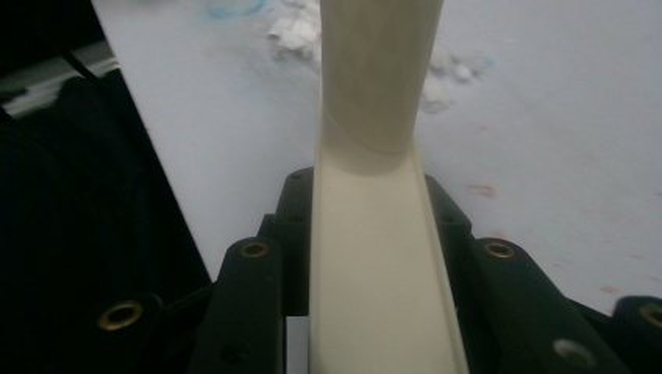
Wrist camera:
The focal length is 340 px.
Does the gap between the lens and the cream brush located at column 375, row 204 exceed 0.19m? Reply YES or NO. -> NO.
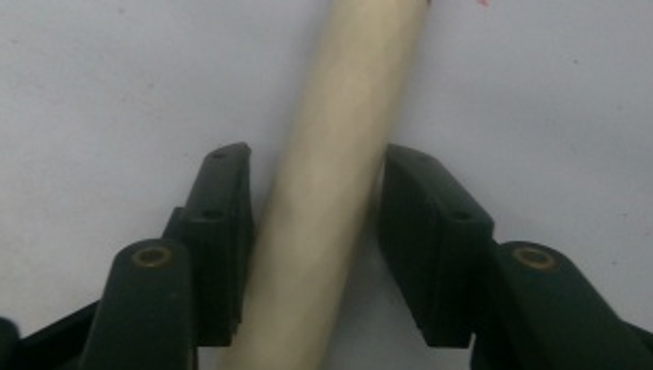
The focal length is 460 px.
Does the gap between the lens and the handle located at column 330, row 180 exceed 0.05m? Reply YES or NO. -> YES.
